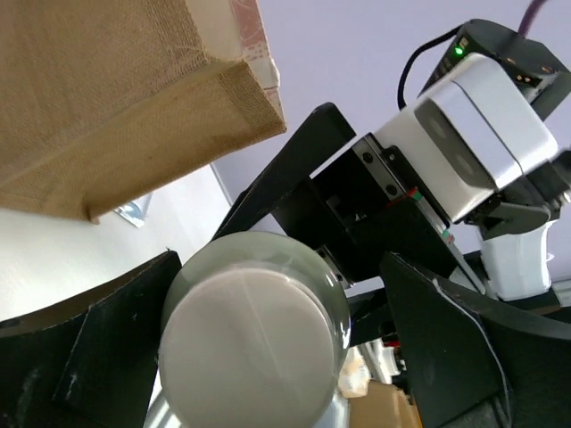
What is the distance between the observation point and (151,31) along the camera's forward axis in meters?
0.217

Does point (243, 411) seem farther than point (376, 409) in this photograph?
No

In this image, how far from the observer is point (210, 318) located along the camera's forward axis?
0.300 ft

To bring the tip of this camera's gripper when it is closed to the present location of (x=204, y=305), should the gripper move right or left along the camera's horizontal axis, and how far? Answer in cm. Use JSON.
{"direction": "left", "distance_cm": 2.0}

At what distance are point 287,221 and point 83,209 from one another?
277 millimetres

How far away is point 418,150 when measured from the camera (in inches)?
6.56

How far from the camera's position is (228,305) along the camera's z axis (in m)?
0.092

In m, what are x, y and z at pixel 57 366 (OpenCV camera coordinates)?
(-0.046, 0.030, 0.068)

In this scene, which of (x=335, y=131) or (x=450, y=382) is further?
(x=335, y=131)

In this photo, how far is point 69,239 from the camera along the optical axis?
1.209ft

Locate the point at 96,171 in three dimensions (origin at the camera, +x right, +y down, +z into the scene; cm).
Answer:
(-18.9, -4.6, 34.4)

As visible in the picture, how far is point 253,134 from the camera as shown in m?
0.311

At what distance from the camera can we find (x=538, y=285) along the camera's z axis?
38.6cm

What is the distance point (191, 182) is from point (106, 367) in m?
0.557

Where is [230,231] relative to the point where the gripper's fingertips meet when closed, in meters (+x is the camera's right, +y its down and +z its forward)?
(-0.028, -0.012, 0.034)

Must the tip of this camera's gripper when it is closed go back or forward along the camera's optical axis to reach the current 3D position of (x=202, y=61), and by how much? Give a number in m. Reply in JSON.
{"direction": "forward", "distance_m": 0.057}

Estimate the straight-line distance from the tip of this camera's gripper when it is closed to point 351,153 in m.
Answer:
0.070

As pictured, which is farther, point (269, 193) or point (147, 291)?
point (269, 193)

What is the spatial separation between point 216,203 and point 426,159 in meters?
0.551

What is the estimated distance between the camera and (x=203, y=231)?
1.996 feet

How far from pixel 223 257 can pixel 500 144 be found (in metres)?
0.102

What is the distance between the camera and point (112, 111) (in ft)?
0.776

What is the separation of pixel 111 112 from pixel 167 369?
204mm

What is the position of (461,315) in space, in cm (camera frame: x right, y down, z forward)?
(4.3, 2.4, 8.4)

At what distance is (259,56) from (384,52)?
1.318 feet

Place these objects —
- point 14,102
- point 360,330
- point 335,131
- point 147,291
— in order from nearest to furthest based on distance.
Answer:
1. point 147,291
2. point 335,131
3. point 360,330
4. point 14,102

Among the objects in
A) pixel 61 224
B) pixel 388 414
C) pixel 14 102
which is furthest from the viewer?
pixel 388 414
